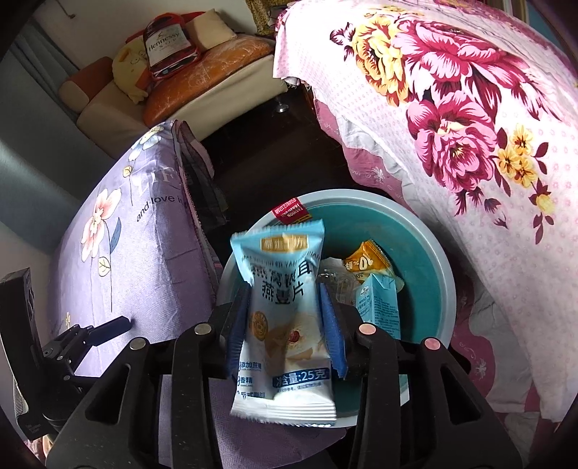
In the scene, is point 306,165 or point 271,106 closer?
point 306,165

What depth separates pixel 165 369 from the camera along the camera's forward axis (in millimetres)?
63

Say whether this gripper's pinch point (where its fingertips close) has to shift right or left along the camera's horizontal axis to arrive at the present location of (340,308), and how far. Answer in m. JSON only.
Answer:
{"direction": "right", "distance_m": 0.023}

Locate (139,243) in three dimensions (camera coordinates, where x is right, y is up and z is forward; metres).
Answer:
(-0.179, -0.013, 0.230)

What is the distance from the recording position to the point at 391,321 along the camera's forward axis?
215 mm

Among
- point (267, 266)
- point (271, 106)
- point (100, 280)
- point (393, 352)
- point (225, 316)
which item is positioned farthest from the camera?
point (271, 106)

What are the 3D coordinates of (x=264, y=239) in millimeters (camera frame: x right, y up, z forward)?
(-12, -4, 129)

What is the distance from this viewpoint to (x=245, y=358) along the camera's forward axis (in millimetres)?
92

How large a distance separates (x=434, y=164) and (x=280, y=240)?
21.3cm

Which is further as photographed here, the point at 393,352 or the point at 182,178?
the point at 182,178

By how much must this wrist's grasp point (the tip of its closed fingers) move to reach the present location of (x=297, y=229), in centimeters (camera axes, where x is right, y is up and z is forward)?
(0.6, 3.8, 0.1)

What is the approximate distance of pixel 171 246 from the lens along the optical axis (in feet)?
0.714

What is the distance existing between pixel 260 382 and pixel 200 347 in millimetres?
43

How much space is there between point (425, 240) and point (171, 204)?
11.48 inches

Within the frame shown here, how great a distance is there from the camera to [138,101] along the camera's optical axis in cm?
84.7

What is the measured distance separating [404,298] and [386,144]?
23.4cm

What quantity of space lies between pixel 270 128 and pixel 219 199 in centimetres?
57.8

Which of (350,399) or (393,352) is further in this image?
(350,399)

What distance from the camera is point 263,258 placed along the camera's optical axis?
4.95 inches

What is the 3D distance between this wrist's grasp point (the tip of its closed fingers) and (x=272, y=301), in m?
0.017

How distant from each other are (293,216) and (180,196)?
6.40 inches

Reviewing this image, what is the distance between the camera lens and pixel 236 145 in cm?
105.6

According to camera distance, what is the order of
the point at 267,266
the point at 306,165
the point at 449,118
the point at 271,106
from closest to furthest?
1. the point at 267,266
2. the point at 449,118
3. the point at 306,165
4. the point at 271,106

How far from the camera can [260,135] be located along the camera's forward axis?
1036 mm

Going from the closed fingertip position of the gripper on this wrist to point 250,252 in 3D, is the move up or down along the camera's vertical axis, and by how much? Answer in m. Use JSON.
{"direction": "up", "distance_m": 0.025}

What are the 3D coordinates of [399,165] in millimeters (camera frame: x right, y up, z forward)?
(177, 104, 300)

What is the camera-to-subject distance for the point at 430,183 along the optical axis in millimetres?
237
